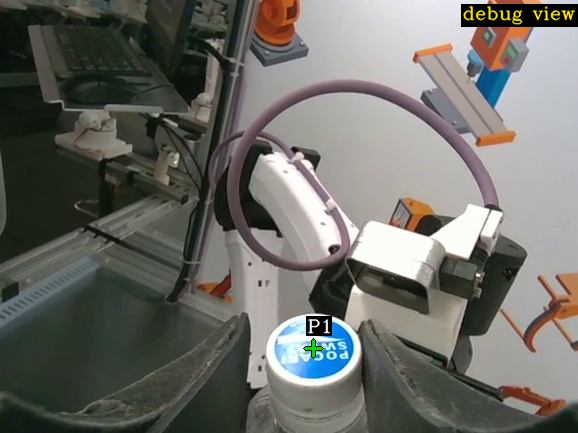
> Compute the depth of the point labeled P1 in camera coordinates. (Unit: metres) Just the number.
0.131
